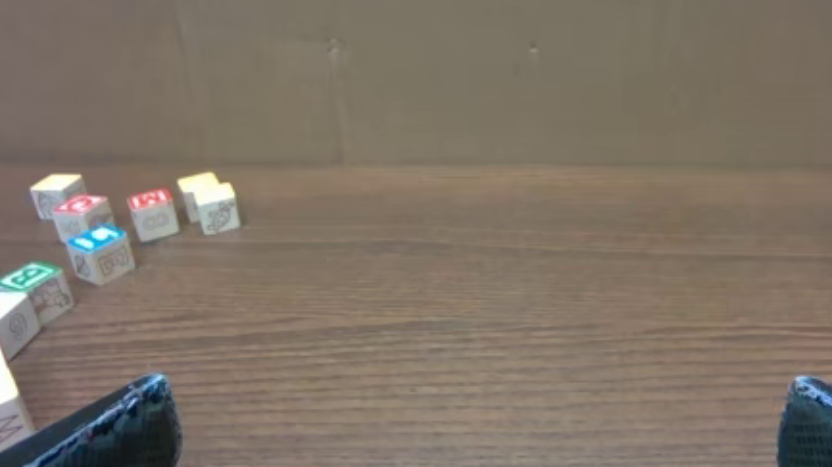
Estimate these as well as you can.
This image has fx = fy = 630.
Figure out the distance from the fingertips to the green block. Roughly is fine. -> around 43 cm
